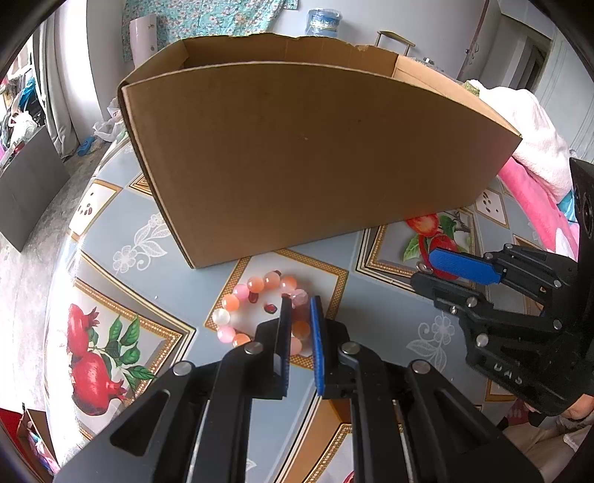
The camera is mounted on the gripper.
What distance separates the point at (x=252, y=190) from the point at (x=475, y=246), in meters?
Best guess: 0.215 meters.
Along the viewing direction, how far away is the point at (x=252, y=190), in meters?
It's 0.094 meters away.
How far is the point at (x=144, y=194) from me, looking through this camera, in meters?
Somewhere near 0.161 meters.
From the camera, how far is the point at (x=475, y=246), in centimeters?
The depth is 17.7 centimeters.
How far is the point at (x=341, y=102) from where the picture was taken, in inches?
Around 2.7 inches.
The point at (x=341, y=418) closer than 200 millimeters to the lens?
Yes.
